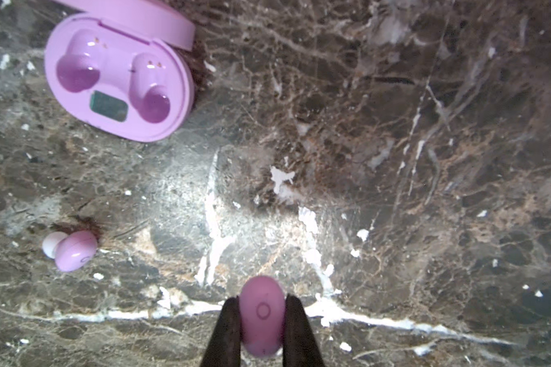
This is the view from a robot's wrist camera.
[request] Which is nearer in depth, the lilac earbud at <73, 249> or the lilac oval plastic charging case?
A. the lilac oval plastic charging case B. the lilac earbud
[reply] A. the lilac oval plastic charging case
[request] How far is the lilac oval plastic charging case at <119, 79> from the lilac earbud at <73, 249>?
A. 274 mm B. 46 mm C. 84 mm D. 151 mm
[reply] C. 84 mm
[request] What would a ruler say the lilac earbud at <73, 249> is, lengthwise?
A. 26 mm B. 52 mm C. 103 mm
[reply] A. 26 mm
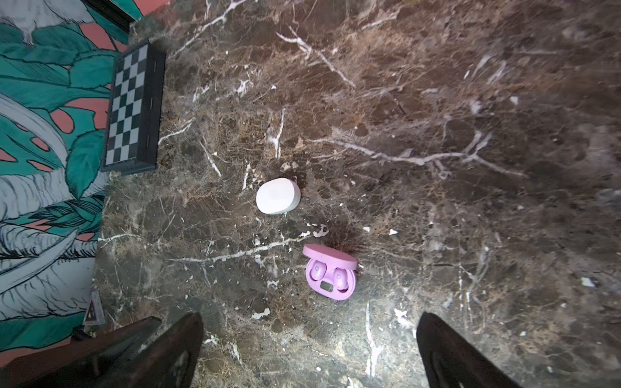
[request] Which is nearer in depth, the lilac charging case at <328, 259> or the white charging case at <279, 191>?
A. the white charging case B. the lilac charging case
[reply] B. the lilac charging case
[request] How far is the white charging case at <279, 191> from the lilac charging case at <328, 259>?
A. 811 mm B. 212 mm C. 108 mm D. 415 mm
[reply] C. 108 mm
